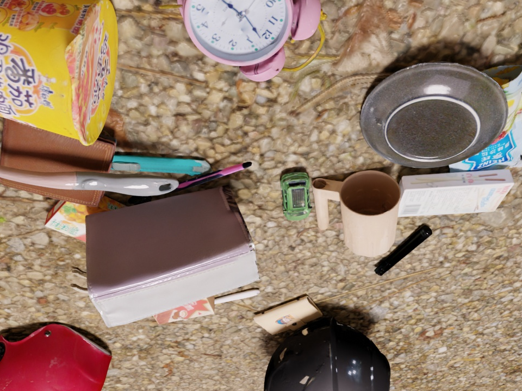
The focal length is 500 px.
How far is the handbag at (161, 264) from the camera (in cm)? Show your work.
Edge pixels: (86, 276), (252, 239)
Physical size ≈ 21.9 cm
Size in the image = √((252 - 86)² + (276 - 239)²) = 170 px
Depth = focal length · physical size / size in the image = 500 · 21.9 / 170 = 64.4 cm
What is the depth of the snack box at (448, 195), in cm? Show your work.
Edge pixels: (400, 192), (513, 185)
Physical size ≈ 16.6 cm
Size in the image = √((513 - 400)² + (192 - 185)²) = 113 px
Depth = focal length · physical size / size in the image = 500 · 16.6 / 113 = 73.5 cm
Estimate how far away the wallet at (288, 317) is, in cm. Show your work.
Edge pixels: (260, 326), (316, 305)
Physical size ≈ 11.7 cm
Size in the image = √((316 - 260)² + (326 - 305)²) = 60 px
Depth = focal length · physical size / size in the image = 500 · 11.7 / 60 = 97.5 cm
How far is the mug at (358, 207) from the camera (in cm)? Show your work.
Edge pixels: (313, 194), (400, 194)
Physical size ≈ 12.7 cm
Size in the image = 400 - 313 = 87 px
Depth = focal length · physical size / size in the image = 500 · 12.7 / 87 = 73.0 cm
